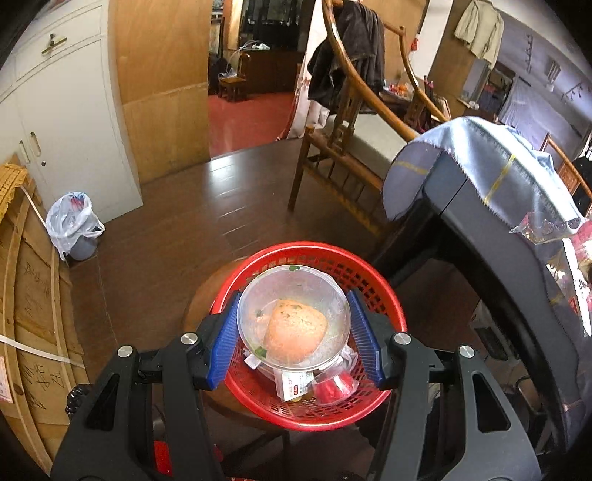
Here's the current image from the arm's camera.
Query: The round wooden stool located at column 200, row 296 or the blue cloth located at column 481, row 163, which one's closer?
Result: the blue cloth
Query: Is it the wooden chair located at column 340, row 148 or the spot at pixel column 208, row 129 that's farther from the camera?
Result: the spot at pixel column 208, row 129
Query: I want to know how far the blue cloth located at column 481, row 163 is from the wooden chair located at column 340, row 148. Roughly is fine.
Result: 58 centimetres
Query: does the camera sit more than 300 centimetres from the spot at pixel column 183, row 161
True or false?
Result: false
